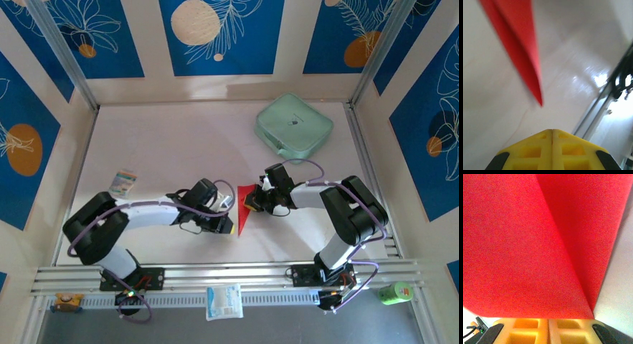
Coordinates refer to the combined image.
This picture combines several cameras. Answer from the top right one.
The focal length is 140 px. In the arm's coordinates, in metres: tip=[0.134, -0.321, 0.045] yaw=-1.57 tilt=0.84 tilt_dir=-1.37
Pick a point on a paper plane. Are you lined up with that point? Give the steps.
Paper plane: pixel (522, 46)
Going straight down, the gripper lands at: (517, 116)
Gap right in the image ≈ 0.009 m
Gap up in the image ≈ 0.058 m
Image right, in the arm's axes = (cos(yaw), sin(yaw)) = (cos(-1.57), sin(-1.57)) = (0.001, -1.000)
Image up, in the arm's axes = (-sin(yaw), cos(yaw)) = (1.000, 0.001)
Move = gap right × image right + gap up × image up = 0.009 × (0.001, -1.000) + 0.058 × (1.000, 0.001) = (0.058, -0.009) m
New position = tip + move = (0.134, -0.321) + (0.058, -0.009) = (0.192, -0.330) m
Distance to move = √(0.058² + (-0.009)²) = 0.059 m
Lined up (within 0.02 m)? 0.059 ≥ 0.02, so no
